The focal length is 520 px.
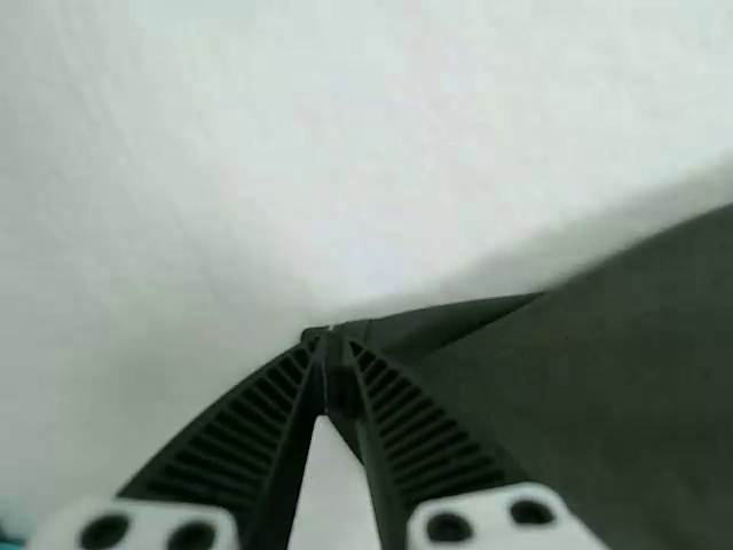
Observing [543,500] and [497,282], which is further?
[497,282]

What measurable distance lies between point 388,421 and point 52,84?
9.4 cm

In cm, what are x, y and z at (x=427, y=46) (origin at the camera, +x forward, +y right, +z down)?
(10.2, 1.4, -4.3)

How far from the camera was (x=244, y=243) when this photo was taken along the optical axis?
11.9 cm

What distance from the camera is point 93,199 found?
114 millimetres

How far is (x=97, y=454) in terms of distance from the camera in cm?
13.8

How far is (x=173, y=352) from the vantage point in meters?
0.127

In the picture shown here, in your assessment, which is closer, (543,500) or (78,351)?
(543,500)

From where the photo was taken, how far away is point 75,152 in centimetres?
11.0

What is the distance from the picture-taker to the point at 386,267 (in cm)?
12.2

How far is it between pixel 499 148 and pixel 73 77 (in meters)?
0.088

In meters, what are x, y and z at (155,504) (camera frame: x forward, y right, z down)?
(0.075, -0.029, 0.034)

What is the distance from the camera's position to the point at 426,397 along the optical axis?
0.102 meters

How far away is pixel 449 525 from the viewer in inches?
2.91

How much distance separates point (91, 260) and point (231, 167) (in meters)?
0.040

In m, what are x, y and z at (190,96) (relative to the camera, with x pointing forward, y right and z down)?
(0.106, -0.033, -0.035)

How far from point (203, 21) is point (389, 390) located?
0.080 m

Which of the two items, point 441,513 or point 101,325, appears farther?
point 101,325

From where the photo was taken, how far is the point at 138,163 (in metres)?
0.111

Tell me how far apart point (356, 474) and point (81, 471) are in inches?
2.90
